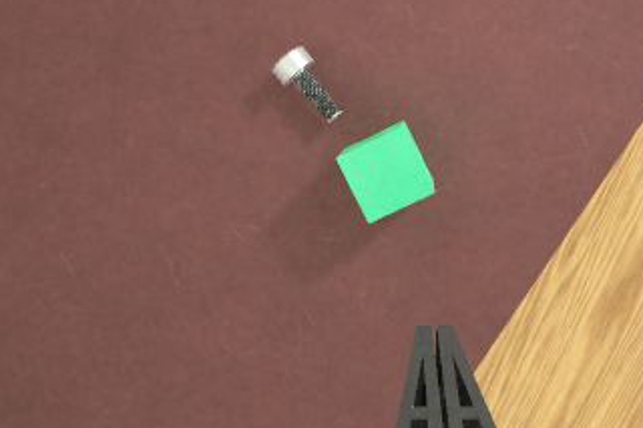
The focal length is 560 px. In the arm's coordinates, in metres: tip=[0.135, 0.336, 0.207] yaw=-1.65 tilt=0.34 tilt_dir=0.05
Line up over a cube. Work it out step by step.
Cube: pixel (386, 171)
Spot straight below the gripper: (422, 194)
Gap right in the picture ~ -0.017 m
Gap up in the picture ~ 0.019 m
Picture right, in the arm's axes = (cos(yaw), sin(yaw)) = (cos(-1.65), sin(-1.65)) = (-0.079, -0.997)
Picture up, in the arm's axes = (-sin(yaw), cos(yaw)) = (0.997, -0.079)
Move = gap right * picture right + gap up * picture up = -0.017 * (-0.079, -0.997) + 0.019 * (0.997, -0.079) = (0.020, 0.015) m
Target = tip + move = (0.135, 0.336) + (0.020, 0.015) = (0.155, 0.351) m
Distance to move = sqrt(0.020**2 + 0.015**2) = 0.025 m
Already lined up (within 0.02 m)? 0.025 >= 0.02, so no
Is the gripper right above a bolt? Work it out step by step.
Bolt: pixel (304, 81)
Spot straight below the gripper: (422, 194)
Gap right in the picture ~ -0.057 m
Gap up in the picture ~ 0.060 m
Picture right, in the arm's axes = (cos(yaw), sin(yaw)) = (cos(-1.65), sin(-1.65)) = (-0.079, -0.997)
Picture up, in the arm's axes = (-sin(yaw), cos(yaw)) = (0.997, -0.079)
Move = gap right * picture right + gap up * picture up = -0.057 * (-0.079, -0.997) + 0.060 * (0.997, -0.079) = (0.064, 0.052) m
Target = tip + move = (0.135, 0.336) + (0.064, 0.052) = (0.199, 0.388) m
Distance to move = sqrt(0.064**2 + 0.052**2) = 0.082 m
Lined up (within 0.02 m)? 0.082 >= 0.02, so no
